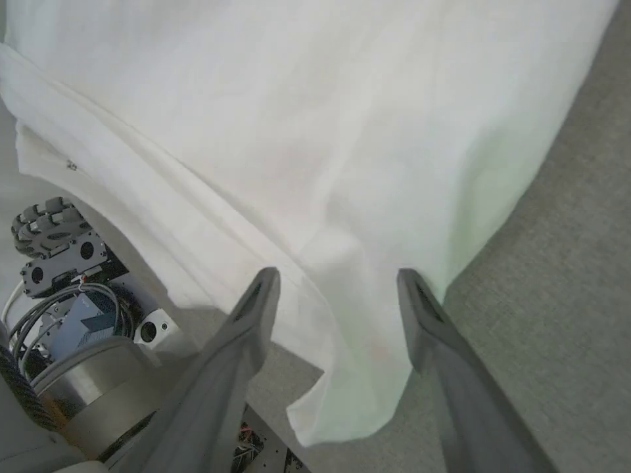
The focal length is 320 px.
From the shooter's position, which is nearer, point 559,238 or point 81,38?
point 559,238

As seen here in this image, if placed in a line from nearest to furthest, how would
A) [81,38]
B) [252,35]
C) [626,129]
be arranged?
1. [626,129]
2. [252,35]
3. [81,38]

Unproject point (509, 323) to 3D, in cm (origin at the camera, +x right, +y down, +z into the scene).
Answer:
(7.1, 3.2, 11.4)

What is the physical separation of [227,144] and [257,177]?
21 mm

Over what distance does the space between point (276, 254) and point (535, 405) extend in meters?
0.114

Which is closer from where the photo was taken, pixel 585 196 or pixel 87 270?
pixel 585 196

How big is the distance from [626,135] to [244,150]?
0.144 metres

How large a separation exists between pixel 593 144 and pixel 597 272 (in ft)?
0.146

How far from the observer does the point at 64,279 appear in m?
0.497

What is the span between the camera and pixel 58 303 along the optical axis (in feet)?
1.669

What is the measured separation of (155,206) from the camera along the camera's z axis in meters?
0.155

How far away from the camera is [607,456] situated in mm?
102

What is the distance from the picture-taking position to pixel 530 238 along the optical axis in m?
0.110

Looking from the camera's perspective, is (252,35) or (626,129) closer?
(626,129)

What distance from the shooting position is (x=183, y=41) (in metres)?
0.154

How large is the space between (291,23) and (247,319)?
4.76 inches

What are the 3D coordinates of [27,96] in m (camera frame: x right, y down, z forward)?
(-0.154, -0.075, 0.176)

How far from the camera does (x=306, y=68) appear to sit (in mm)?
133

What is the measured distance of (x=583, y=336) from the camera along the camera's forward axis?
4.14 inches

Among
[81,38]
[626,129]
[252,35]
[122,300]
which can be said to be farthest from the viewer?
[122,300]

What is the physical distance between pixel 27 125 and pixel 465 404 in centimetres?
23.8

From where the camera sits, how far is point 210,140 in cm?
15.1

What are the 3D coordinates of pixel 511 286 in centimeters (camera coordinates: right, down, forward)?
(7.1, 1.8, 11.3)
